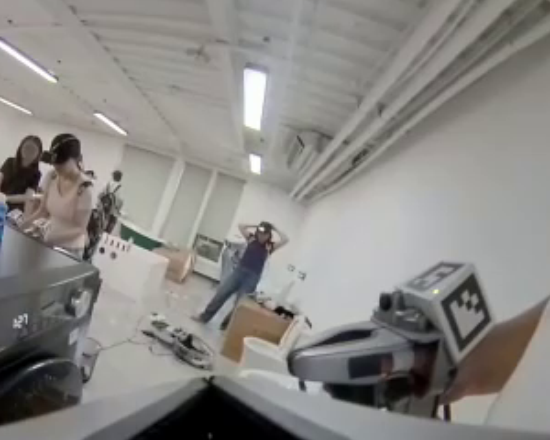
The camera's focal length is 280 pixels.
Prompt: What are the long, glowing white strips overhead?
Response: They are ceiling lights.

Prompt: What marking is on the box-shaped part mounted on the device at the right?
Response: It has a black and white square pattern, like a fiducial marker.

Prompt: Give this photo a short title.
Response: People in a bright white workspace

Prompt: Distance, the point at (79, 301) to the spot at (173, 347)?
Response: 2.33 m

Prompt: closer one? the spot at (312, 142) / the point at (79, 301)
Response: The point at (79, 301)

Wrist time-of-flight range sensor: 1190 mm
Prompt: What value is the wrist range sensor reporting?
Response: 1190 mm

